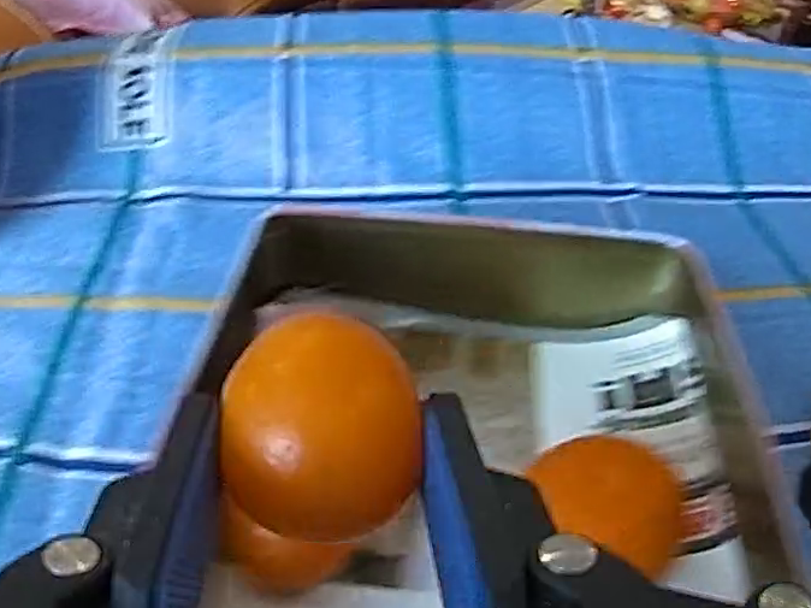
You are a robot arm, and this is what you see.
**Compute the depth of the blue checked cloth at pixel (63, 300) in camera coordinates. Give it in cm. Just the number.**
28.0

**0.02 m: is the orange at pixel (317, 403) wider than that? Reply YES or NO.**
YES

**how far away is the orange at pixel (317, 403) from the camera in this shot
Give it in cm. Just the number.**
10.9

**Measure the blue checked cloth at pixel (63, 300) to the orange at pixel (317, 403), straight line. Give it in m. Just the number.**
0.199

